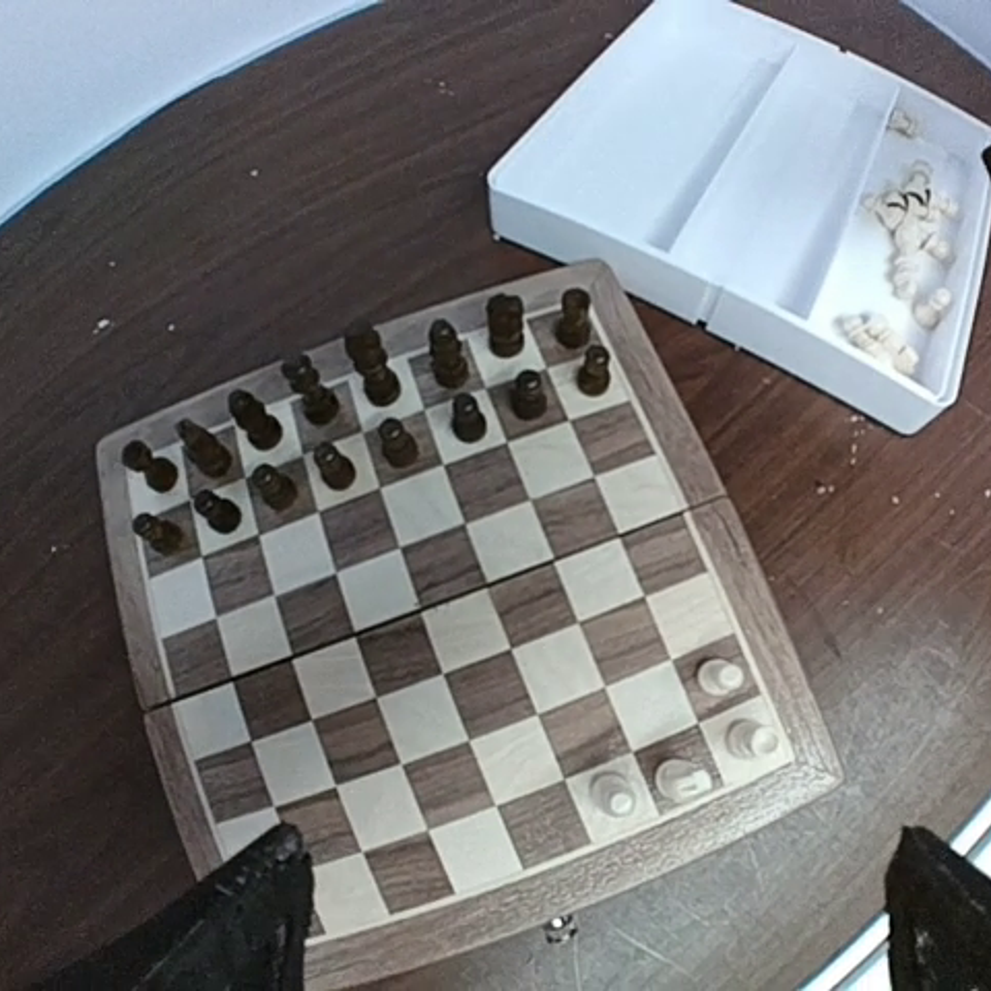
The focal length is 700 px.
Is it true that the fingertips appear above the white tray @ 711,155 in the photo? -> no
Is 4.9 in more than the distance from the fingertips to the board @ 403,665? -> no
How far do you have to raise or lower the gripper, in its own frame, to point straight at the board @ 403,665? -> 87 mm down
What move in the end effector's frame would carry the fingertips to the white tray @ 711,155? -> 69 mm to the right / 132 mm up / 404 mm forward
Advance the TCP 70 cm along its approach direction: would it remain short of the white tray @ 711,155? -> no
